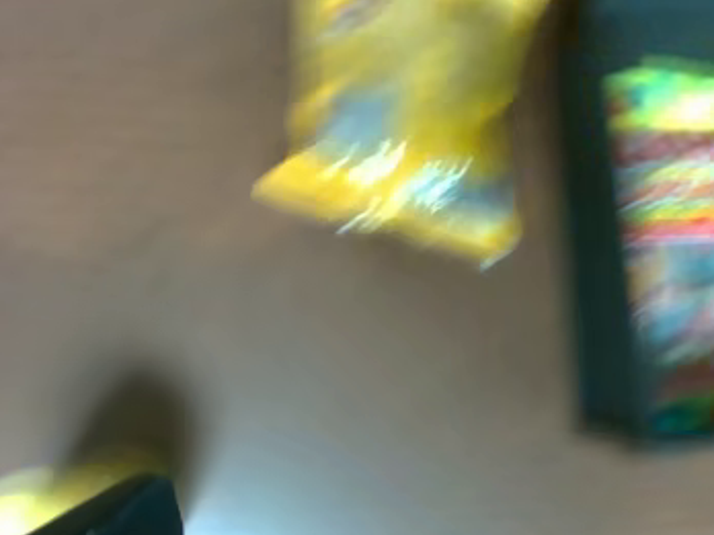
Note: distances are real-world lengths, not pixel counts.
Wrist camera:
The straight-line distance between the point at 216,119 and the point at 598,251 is 7.5 inches.
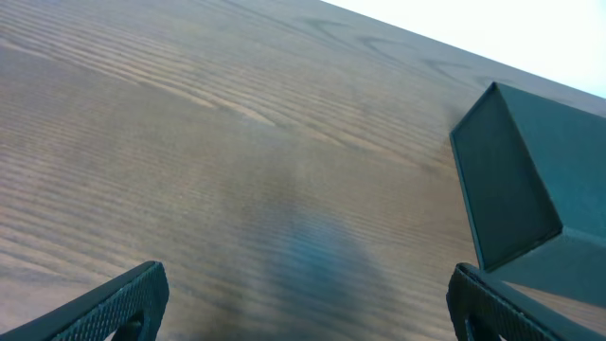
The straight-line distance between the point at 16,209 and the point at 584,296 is 17.7 inches.
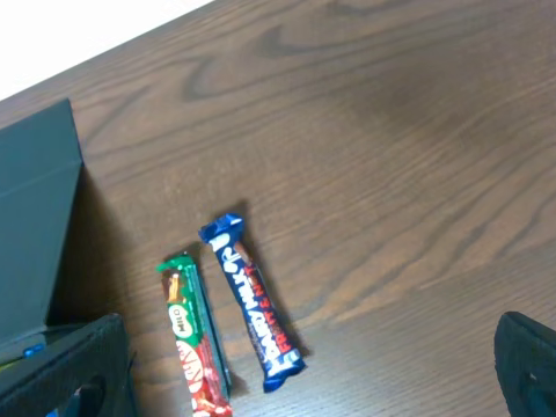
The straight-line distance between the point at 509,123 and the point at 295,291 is 9.2 inches.
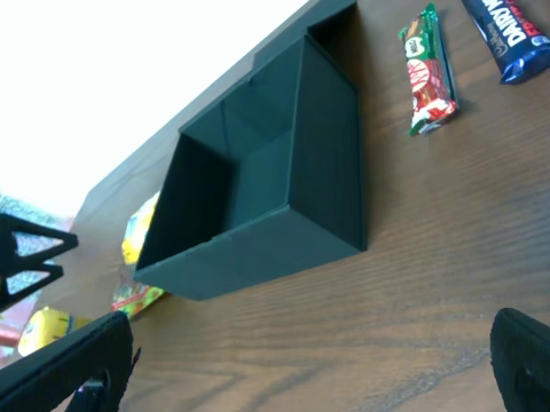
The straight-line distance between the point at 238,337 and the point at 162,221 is 5.4 inches.
